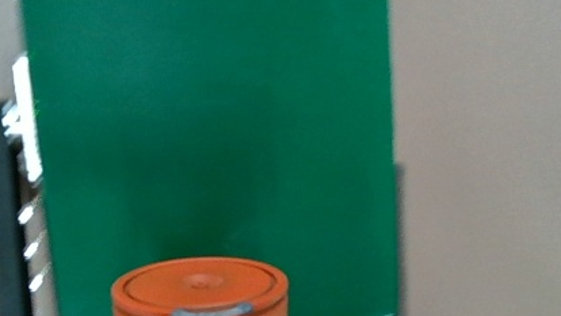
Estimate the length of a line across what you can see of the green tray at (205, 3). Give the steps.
Real size ≈ 14.6 cm
Edge pixels: (37, 124), (390, 86)
Size in pixels = √((390 - 37)² + (124 - 86)²) = 355 px
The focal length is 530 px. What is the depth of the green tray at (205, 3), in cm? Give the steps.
Depth = focal length · real size / size in pixels = 530 · 14.6 / 355 = 21.8 cm
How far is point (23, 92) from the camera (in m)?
0.199
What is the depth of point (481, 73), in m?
0.317
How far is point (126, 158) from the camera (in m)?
0.209
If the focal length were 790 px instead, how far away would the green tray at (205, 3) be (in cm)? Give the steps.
Depth = focal length · real size / size in pixels = 790 · 14.6 / 355 = 32.5 cm
